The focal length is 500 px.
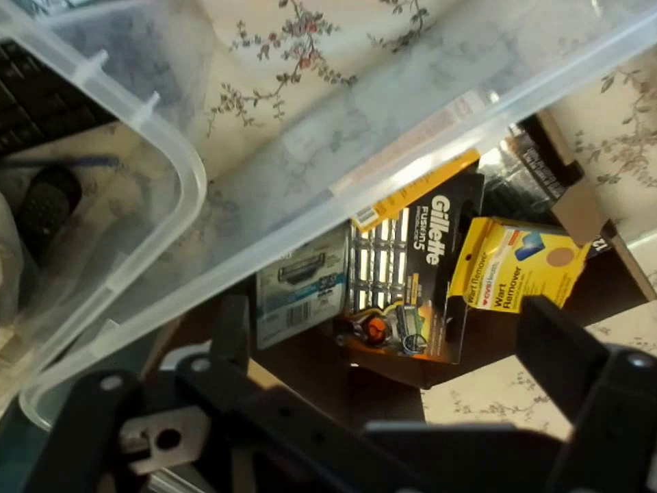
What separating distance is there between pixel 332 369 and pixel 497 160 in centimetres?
30.1

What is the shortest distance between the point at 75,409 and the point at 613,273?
1.709ft

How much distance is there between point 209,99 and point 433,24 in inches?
8.50

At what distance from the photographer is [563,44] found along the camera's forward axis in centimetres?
46.1

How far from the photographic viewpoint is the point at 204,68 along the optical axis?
0.47 metres

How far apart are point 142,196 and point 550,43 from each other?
0.43 meters

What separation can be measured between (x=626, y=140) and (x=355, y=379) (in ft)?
1.26

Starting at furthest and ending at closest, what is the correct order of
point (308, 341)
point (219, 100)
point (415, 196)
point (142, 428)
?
point (308, 341)
point (219, 100)
point (415, 196)
point (142, 428)

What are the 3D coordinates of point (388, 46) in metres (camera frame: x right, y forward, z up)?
(0.053, 0.457, 0.180)

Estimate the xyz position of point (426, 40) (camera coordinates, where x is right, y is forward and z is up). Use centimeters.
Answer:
(8.6, 45.5, 18.4)

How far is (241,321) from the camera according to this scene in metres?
0.14

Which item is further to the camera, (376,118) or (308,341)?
(308,341)

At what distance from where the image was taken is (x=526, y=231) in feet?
1.43

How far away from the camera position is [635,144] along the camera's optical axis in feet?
1.67

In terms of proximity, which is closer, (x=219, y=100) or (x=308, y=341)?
(x=219, y=100)

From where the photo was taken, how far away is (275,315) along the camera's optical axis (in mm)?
468

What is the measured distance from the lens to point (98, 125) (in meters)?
0.50

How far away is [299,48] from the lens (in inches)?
17.93

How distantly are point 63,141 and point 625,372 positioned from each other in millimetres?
542

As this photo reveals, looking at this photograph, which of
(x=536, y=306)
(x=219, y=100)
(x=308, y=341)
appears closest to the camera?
(x=536, y=306)

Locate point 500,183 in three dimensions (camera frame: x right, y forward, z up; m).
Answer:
(0.152, 0.460, 0.056)

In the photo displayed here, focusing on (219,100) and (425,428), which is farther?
(219,100)

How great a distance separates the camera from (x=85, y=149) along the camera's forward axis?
0.52 metres
